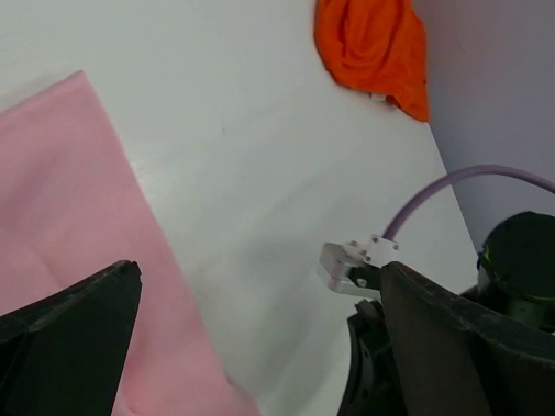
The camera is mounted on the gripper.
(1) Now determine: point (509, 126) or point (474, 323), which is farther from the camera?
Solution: point (509, 126)
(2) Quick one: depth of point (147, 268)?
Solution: 32.1 cm
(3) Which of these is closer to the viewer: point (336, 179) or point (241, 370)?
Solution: point (241, 370)
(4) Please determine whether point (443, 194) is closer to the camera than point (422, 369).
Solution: no
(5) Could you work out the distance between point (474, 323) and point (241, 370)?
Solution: 33.1 cm
